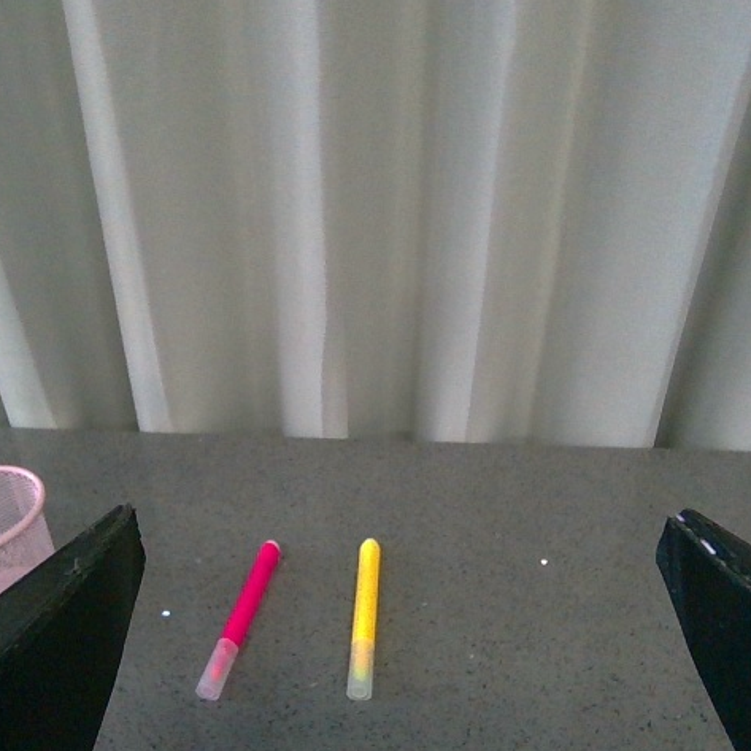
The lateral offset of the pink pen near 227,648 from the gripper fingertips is 0.082 metres to the left.
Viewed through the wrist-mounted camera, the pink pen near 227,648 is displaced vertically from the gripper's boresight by 0.290 metres down.
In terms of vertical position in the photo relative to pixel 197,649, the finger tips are further up.
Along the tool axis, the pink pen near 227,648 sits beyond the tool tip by 0.197 metres.
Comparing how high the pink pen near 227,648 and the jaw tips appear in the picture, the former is lower.
